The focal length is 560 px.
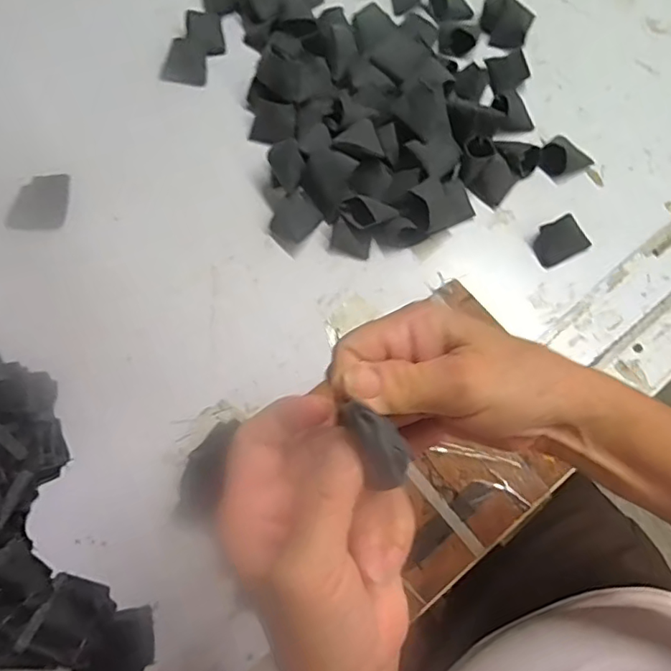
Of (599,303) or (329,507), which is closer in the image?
(329,507)

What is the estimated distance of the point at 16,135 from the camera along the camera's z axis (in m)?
0.580

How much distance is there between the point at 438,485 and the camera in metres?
0.410

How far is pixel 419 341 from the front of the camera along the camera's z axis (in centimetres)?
23.4

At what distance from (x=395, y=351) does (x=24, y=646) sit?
34.2cm

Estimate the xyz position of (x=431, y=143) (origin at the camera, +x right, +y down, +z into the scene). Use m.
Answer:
(0.086, -0.163, 0.482)

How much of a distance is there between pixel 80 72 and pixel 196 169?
0.624ft

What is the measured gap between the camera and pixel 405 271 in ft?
1.603

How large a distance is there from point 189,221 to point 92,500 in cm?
24.8

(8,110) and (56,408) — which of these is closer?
(56,408)

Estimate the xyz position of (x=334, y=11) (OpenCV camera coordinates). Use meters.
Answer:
(0.003, -0.316, 0.572)

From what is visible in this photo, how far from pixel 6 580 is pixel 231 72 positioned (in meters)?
0.478

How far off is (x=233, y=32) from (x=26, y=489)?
18.40 inches

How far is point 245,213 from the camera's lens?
20.57 inches

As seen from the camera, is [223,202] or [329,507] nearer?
[329,507]

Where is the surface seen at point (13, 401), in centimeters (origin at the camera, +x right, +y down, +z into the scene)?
(-23.8, 5.1, 44.7)

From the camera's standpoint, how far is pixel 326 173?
49.3 cm

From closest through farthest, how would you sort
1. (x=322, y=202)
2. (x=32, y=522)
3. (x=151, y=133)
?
(x=32, y=522), (x=322, y=202), (x=151, y=133)

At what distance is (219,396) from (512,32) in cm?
45.0

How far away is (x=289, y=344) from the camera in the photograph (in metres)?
0.475

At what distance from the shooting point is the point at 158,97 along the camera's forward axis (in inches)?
22.76

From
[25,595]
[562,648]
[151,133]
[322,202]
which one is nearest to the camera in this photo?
[562,648]

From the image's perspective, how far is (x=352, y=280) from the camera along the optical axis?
19.23 inches
